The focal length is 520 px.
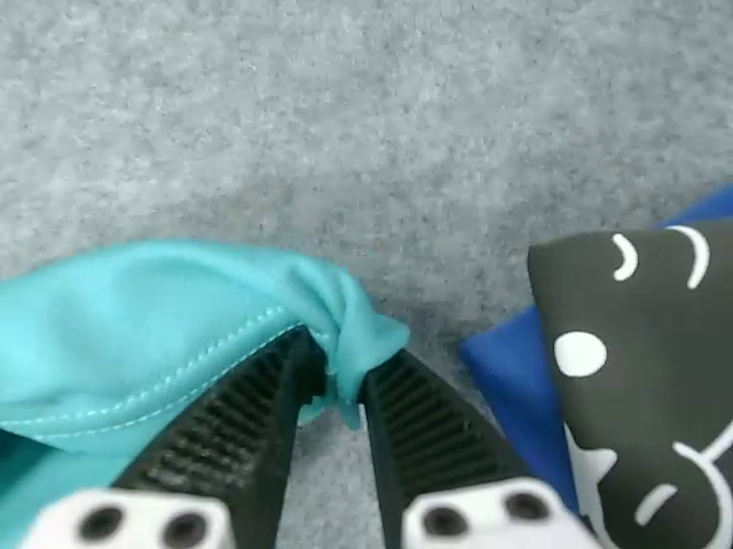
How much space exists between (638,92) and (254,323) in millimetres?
122

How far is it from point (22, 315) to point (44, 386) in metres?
0.017

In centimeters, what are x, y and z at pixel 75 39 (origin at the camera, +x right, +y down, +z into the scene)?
(-8.9, -7.1, 16.2)

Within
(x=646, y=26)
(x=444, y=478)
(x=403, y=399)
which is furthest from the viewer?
(x=646, y=26)

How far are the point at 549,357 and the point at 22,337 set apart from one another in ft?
0.400

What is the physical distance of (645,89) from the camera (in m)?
0.145

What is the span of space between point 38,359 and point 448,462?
0.315 feet

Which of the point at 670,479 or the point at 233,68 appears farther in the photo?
the point at 233,68

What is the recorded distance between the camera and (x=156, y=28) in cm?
16.0

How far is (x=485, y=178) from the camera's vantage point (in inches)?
5.82

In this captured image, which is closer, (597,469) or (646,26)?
(597,469)

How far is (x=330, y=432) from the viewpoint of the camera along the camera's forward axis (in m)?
0.147

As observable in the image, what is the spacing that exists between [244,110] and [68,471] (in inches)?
4.23

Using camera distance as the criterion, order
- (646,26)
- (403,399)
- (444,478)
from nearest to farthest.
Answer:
(444,478)
(403,399)
(646,26)

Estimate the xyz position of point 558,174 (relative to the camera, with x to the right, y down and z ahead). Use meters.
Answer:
(0.055, -0.026, 0.146)

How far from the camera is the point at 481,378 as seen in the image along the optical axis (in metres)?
0.135

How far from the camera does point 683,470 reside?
107 millimetres

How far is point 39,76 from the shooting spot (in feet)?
0.533

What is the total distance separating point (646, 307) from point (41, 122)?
0.575 feet

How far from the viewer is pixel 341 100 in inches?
6.03

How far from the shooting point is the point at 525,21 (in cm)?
15.0

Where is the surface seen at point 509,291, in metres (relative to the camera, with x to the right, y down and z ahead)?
(0.042, 0.007, 0.145)

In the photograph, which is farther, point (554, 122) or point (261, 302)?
point (554, 122)
